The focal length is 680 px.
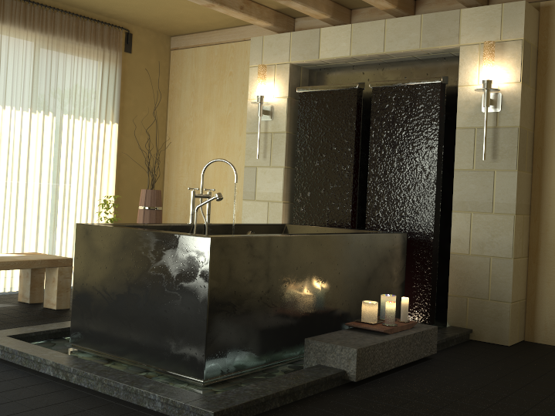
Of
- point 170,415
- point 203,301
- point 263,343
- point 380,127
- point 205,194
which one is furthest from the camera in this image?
point 380,127

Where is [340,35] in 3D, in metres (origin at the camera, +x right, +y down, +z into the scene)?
(0.52, -1.45, 5.72)

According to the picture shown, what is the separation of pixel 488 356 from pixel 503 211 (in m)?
1.03

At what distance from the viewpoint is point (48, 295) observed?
17.5 ft

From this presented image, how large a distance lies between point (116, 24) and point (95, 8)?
41 centimetres

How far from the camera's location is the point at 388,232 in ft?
16.0

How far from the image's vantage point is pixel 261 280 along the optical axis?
3.67 meters

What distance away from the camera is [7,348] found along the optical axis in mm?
3670

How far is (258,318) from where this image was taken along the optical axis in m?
3.66

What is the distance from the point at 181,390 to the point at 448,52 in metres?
3.49

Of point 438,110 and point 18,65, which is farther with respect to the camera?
point 18,65

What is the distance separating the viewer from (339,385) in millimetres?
3587

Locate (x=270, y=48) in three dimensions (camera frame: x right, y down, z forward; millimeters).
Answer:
(-63, -1446, 6156)

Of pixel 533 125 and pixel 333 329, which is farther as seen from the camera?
pixel 533 125

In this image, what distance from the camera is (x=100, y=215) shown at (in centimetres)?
669

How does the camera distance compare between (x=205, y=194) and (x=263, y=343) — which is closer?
(x=263, y=343)

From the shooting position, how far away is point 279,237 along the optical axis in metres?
3.78

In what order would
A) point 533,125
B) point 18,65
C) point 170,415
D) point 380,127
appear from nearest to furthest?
point 170,415 < point 533,125 < point 380,127 < point 18,65

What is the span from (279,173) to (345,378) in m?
2.78

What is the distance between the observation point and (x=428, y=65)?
557 centimetres

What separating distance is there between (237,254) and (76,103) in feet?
11.7

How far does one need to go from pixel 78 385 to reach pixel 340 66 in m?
3.79

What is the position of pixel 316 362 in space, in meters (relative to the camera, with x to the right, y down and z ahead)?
(0.21, 0.83, 3.70)
